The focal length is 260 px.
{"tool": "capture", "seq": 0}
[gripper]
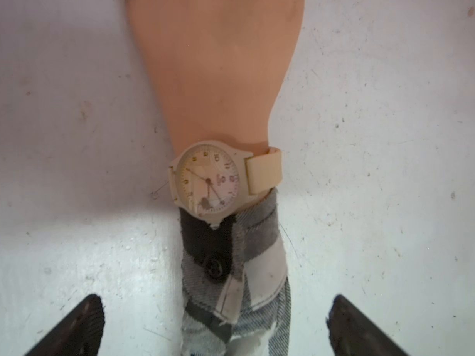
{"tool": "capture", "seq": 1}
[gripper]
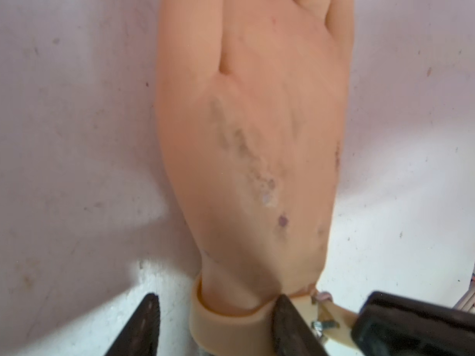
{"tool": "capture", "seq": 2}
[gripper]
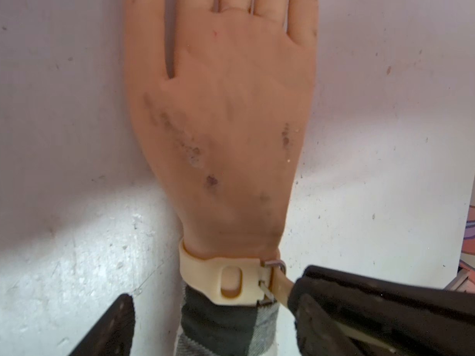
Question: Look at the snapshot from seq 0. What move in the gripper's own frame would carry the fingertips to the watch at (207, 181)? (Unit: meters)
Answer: 0.001 to the left, 0.033 up, 0.032 forward

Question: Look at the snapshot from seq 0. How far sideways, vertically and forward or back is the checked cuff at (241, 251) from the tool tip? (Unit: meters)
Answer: 0.014 to the right, 0.006 up, 0.022 forward

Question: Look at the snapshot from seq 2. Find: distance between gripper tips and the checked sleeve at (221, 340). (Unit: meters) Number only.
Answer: 0.042

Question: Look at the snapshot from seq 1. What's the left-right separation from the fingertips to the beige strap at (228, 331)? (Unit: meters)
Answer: 0.007 to the right

